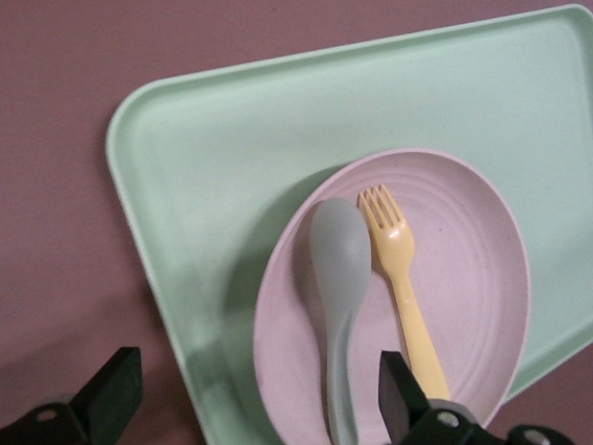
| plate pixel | column 471, row 291 |
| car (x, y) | No car in this image |
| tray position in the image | column 264, row 144 |
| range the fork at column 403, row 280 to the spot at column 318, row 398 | 8.5 cm |
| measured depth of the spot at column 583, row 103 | 33.4 cm |
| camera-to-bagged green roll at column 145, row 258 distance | Bagged green roll not visible |
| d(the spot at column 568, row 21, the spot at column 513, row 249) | 19.6 cm |
